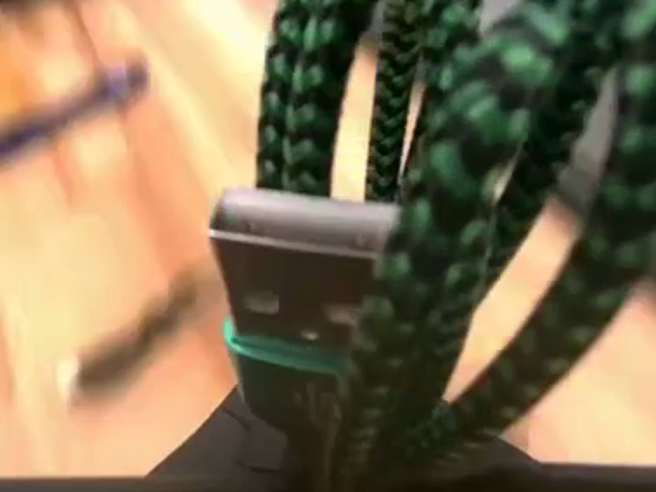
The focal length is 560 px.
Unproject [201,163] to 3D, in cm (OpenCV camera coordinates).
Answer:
(-10.2, -6.6, 44.1)

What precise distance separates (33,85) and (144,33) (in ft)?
0.410

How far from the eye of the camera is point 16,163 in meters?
0.430

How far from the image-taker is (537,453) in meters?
0.314

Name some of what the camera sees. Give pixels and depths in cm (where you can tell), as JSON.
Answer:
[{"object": "coil", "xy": [355, 442]}, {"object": "silver USB plug", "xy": [300, 278], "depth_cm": 6.1}, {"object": "coiled green-and-black braided USB cable", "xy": [492, 208]}]

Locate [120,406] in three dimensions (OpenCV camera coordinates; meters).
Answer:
(-0.121, 0.093, 0.311)

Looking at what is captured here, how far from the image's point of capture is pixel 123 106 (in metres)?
0.482

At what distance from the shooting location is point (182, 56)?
53.3cm

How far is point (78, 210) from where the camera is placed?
40.3 centimetres

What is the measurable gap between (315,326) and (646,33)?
0.132 ft

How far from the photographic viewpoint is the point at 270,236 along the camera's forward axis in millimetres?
59

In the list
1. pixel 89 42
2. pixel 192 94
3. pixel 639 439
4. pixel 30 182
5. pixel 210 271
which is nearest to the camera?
pixel 639 439

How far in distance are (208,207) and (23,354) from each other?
163mm

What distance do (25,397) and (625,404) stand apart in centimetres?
34.9

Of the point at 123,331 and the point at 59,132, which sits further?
the point at 59,132

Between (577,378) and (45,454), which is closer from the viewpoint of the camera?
(45,454)

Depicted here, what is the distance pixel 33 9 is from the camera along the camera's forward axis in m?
0.579

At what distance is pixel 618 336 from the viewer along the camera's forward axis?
1.201 feet
